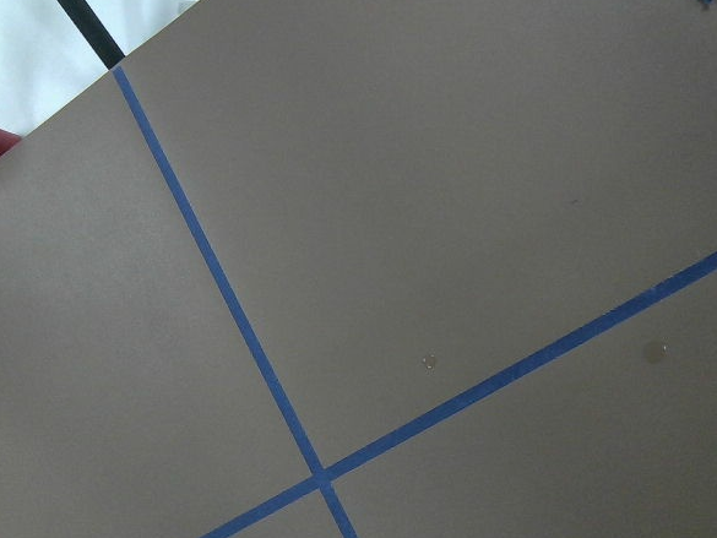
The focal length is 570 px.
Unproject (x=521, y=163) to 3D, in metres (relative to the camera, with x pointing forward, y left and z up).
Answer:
(0.410, -0.117, 0.076)

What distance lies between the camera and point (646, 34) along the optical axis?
39.5 cm

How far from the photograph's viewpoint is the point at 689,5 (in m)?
0.389

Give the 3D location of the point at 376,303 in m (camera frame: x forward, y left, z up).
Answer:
(0.430, -0.014, -0.026)

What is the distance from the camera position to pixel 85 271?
498 mm

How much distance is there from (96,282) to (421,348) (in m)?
0.289

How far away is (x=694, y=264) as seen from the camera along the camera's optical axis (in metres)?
0.377

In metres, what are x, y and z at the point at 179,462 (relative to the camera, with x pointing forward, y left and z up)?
(0.461, 0.145, -0.157)

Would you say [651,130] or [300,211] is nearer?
[651,130]

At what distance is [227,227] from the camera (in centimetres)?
46.6

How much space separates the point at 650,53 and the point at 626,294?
0.167m

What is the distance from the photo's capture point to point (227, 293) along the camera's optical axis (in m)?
0.461

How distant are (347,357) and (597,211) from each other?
0.206 meters

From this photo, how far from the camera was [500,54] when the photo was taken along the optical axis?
1.376 feet

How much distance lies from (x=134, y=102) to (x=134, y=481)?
0.324 meters

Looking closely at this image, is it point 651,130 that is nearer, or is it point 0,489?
point 651,130

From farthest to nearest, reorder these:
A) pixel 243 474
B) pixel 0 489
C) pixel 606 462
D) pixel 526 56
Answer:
pixel 0 489
pixel 243 474
pixel 526 56
pixel 606 462

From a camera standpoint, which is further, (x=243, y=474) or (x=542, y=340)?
(x=243, y=474)

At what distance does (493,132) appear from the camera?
16.41 inches

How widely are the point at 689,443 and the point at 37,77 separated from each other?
723mm

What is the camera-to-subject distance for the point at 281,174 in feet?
1.500

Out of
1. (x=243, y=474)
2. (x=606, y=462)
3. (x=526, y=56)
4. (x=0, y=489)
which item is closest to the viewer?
(x=606, y=462)

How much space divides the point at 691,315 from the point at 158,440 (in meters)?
0.408
